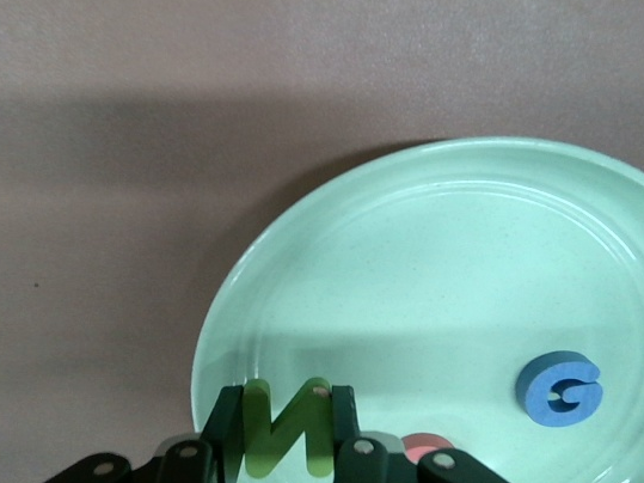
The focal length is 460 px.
is the spot at [60, 306] behind the spot at [635, 28] depth-wise
Write 1 for yes and 0 for no.
1

Now find how far the spot at [635, 28] is from the spot at [60, 306]. In centimeters, please. Roughly is fine.
23

Is the spot at [265, 233] or is the spot at [203, 294] the farther one from the camera?
spot at [203, 294]

Find the depth of the spot at [139, 2]. In centimeters, please. Roughly is fine.
15

Who is nearer to the camera, the spot at [169, 463] or the spot at [547, 127]?
spot at [169, 463]

Give me the direct distance from the spot at [203, 294] to the spot at [265, 233]. In centimeters, please. Roughly is fine.
5

